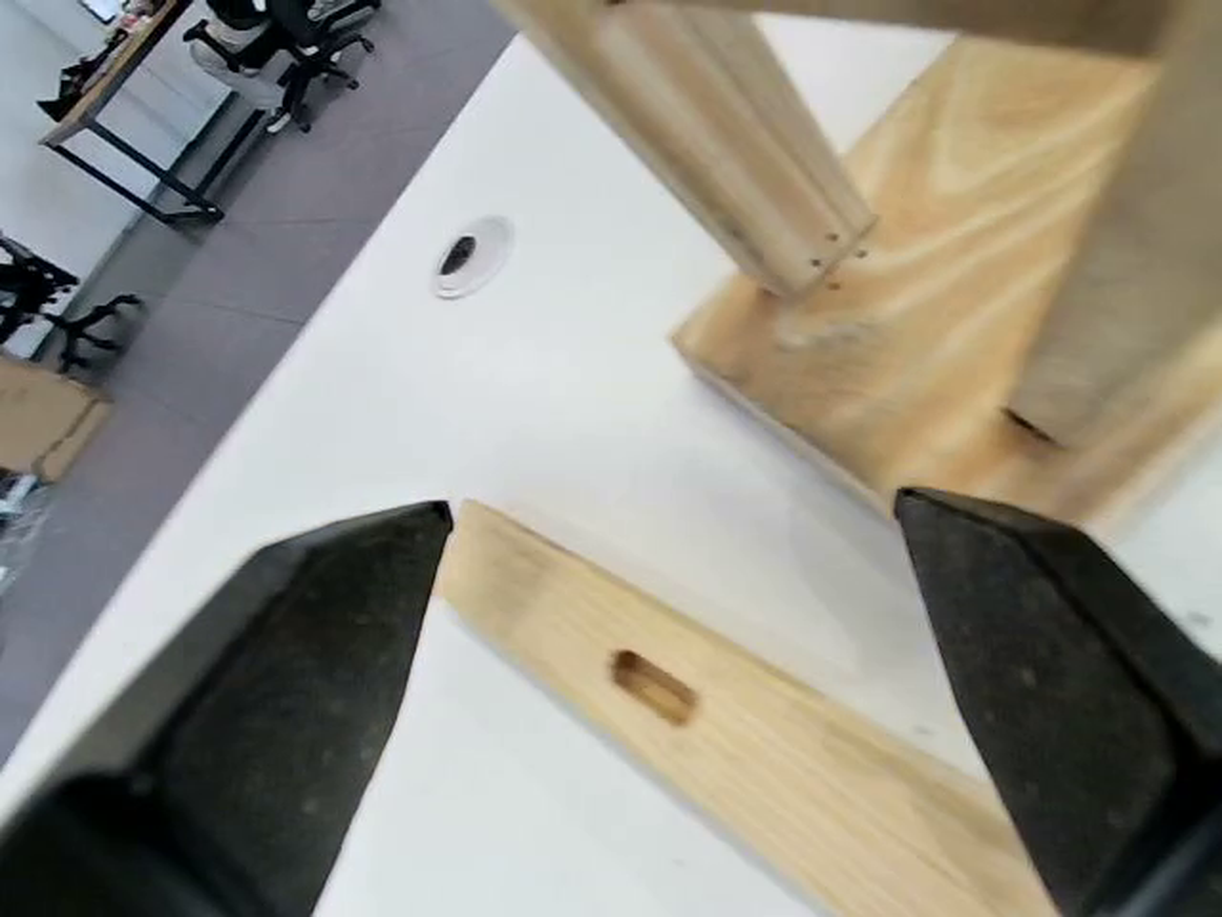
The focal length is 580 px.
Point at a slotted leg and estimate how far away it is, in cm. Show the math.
Position in the image: (734, 734)
Edge pixels: (702, 812), (780, 672)
Size in pixels = √((780 - 702)² + (812 - 672)²) = 160 px
Real size ≈ 4.1 cm
Distance from the camera = focal length × real size / size in pixels = 580 × 4.1 / 160 = 14.9 cm
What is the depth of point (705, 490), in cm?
20.8
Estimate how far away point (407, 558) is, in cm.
8.5
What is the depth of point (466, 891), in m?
0.185
